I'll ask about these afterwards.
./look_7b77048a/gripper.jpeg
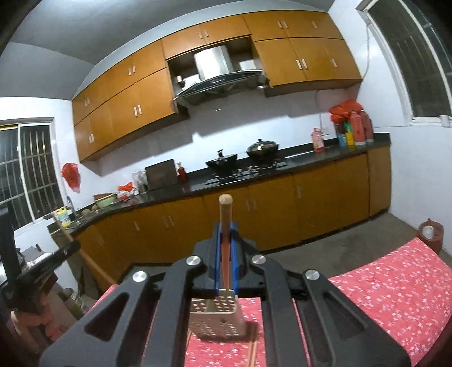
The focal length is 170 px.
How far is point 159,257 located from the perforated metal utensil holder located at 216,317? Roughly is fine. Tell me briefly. Roughly 5 ft in a straight line.
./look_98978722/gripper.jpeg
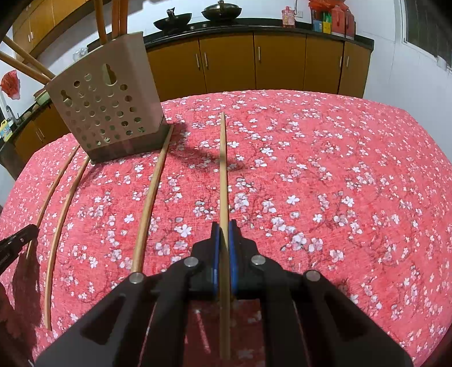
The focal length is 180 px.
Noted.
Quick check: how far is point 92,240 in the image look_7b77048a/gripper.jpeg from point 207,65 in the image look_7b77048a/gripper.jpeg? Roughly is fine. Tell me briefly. Looks like 7 ft.
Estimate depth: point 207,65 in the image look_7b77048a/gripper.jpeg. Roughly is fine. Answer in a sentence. It's about 5 ft away.
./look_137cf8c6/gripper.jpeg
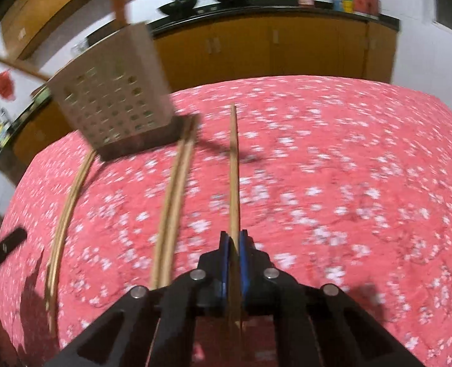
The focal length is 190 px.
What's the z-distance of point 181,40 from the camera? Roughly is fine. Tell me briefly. Roughly 3 ft from the viewpoint.
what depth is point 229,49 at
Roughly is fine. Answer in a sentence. It's about 3 ft away.
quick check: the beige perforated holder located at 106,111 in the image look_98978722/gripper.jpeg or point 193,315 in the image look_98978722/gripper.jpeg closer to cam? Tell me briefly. Point 193,315 in the image look_98978722/gripper.jpeg.
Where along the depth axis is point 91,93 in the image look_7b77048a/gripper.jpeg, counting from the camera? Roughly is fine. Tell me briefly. 5 ft, roughly.
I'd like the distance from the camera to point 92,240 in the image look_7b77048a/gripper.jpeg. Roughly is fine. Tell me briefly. Maybe 4 ft.
